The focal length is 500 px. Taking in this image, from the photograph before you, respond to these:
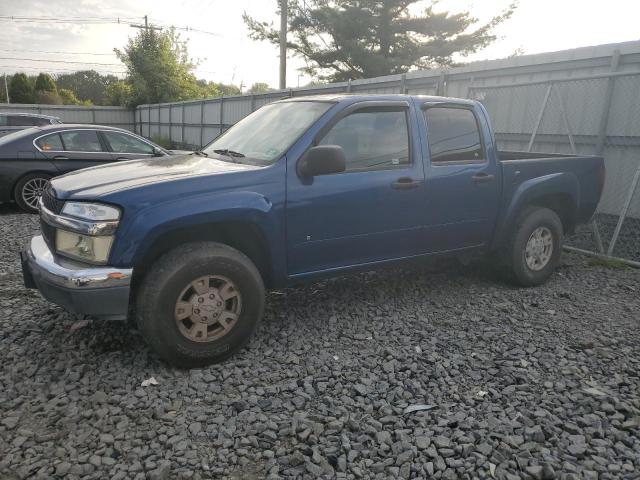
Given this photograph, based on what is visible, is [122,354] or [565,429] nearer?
[565,429]

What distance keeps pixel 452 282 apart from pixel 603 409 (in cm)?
238

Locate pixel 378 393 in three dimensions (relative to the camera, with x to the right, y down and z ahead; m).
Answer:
(0.37, 0.96, 3.12)

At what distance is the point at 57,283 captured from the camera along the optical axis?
307cm

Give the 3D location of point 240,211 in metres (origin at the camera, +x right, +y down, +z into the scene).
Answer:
(-0.54, -0.19, 3.34)

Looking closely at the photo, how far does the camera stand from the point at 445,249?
4488 mm

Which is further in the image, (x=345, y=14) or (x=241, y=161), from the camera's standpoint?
(x=345, y=14)

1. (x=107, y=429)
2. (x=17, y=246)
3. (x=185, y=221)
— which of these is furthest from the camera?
(x=17, y=246)

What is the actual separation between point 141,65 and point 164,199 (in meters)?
35.1

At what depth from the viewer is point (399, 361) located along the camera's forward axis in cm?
353

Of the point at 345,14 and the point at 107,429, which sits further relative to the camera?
the point at 345,14

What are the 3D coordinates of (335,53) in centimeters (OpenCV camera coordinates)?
(74, -887, 2359)

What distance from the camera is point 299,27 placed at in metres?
24.3

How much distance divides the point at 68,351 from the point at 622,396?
3718mm

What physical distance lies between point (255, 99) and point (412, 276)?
13.0 m

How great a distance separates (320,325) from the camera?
412 cm

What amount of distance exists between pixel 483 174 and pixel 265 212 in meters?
2.23

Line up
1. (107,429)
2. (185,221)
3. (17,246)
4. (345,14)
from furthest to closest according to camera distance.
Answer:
(345,14) > (17,246) > (185,221) > (107,429)

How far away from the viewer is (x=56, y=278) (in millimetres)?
3072

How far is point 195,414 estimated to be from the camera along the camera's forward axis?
2.87 metres

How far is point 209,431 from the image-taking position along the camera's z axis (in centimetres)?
272

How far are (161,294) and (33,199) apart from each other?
6.50 metres

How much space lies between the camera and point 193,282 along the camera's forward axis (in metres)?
3.21
